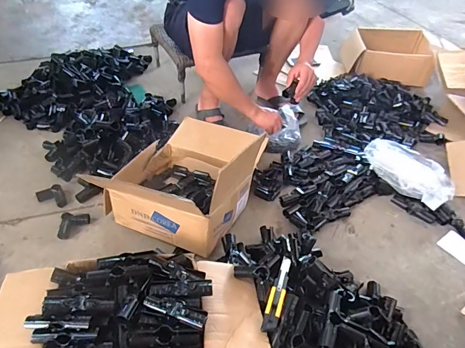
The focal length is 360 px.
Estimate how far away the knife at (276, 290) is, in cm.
79.7
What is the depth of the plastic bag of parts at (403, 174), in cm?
115.6
